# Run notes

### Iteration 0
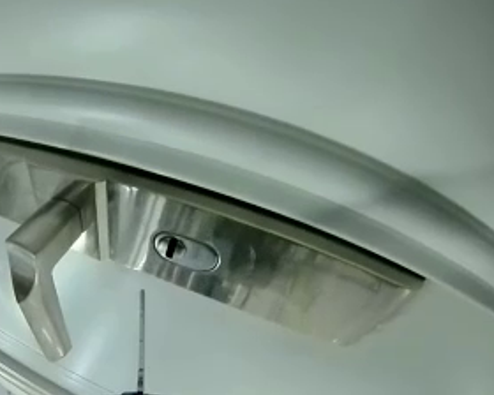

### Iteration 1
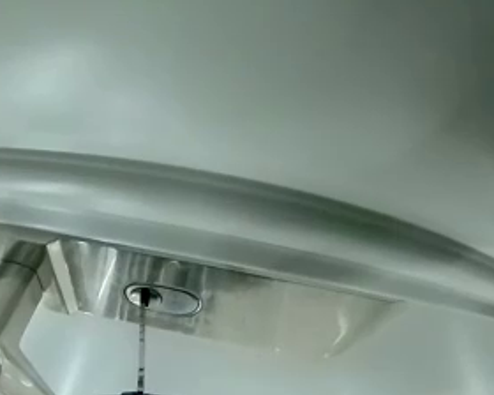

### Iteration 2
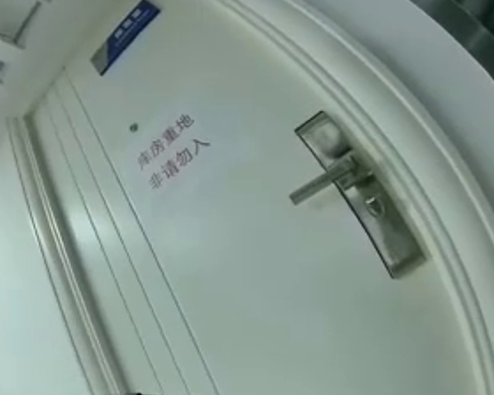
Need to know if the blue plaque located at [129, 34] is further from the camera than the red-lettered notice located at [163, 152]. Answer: Yes
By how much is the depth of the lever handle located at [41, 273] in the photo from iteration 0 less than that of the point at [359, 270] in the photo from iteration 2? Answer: 40.6 centimeters
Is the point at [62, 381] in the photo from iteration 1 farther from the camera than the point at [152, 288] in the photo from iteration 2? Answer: No
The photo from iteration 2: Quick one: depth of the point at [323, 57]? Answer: 56.9 centimeters
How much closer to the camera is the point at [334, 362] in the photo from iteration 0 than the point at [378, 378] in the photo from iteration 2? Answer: 26.5 centimeters
